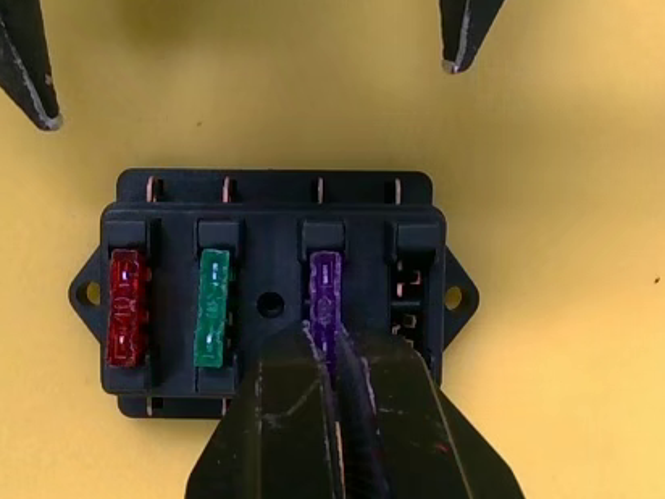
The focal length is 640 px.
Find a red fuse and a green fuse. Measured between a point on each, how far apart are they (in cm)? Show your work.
Red fuse: at (129, 272), depth ≈ 12.1 cm
Green fuse: at (215, 260), depth ≈ 12.1 cm
Difference across the image ≈ 1.7 cm
Depth difference = 12.1 - 12.1 = 0.0 cm
Straight-line distance = √(difference across the image² + depth difference²) = √(1.7² + 0.0²) = 1.7 cm
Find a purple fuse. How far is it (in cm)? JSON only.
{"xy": [326, 264], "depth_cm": 11.8}
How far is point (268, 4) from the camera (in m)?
0.138
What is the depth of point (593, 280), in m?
0.139
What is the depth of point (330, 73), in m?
0.139
